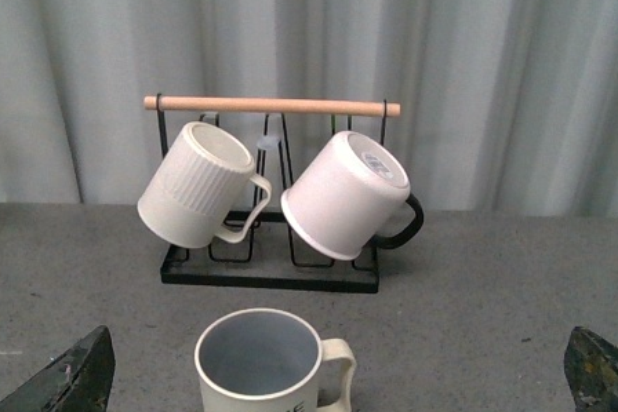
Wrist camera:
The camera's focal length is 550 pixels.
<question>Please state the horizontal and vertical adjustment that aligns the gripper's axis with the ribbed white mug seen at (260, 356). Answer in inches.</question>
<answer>It's 1 in to the left and 9 in down.</answer>
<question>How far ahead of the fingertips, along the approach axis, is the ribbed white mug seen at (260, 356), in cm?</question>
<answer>Roughly 23 cm ahead of the tips.</answer>
